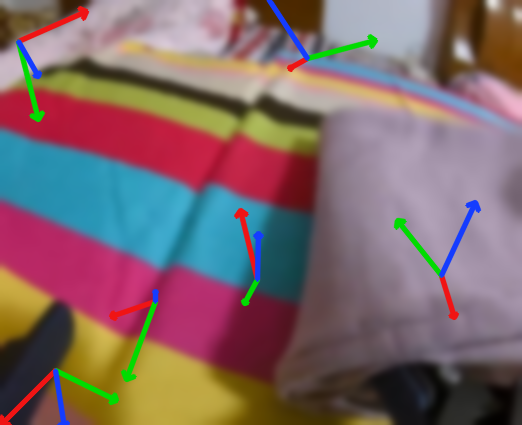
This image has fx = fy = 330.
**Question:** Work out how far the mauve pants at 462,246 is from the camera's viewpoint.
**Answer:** 11.2 centimetres

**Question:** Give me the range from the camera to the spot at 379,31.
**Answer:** 133.9 centimetres

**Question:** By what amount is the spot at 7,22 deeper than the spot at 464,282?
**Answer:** 99.9 centimetres

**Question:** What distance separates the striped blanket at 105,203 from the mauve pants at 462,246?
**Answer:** 19.2 centimetres

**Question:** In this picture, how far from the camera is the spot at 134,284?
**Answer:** 15.6 centimetres

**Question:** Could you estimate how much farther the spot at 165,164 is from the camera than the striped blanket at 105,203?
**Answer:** 3.0 centimetres

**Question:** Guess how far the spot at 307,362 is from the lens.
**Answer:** 9.5 centimetres

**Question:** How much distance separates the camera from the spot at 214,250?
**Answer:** 16.8 centimetres

